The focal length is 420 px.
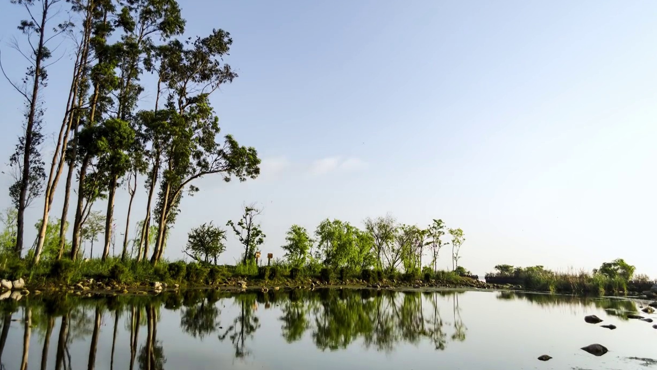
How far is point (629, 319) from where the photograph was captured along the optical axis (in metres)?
14.4

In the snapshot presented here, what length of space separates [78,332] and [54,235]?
3227 centimetres

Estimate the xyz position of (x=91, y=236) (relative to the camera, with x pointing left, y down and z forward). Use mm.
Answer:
(22706, 4917, 39656)

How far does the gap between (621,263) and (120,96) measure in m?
46.3

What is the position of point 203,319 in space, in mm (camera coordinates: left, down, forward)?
(3061, 3303, 10159)

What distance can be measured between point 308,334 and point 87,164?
15.6 metres

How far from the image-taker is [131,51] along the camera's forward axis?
20461 mm

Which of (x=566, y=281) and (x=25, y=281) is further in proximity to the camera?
(x=566, y=281)

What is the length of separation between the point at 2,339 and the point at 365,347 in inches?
240

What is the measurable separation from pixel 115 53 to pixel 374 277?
77.5 ft

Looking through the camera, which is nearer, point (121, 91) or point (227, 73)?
point (121, 91)

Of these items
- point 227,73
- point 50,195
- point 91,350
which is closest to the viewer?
point 91,350

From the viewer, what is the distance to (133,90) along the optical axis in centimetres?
2253

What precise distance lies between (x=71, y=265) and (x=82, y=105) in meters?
7.42

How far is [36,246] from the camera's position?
1557 cm

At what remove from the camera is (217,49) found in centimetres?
2517

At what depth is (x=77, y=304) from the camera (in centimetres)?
1101

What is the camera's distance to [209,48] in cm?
2498

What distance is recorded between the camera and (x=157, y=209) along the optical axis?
27.4 m

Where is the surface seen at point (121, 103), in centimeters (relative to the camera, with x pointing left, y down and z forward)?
(1083, -425, 2167)

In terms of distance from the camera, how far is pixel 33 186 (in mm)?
18766

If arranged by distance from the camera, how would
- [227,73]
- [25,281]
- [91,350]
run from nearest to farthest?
[91,350] < [25,281] < [227,73]

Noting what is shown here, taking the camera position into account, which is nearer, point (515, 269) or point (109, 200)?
point (109, 200)
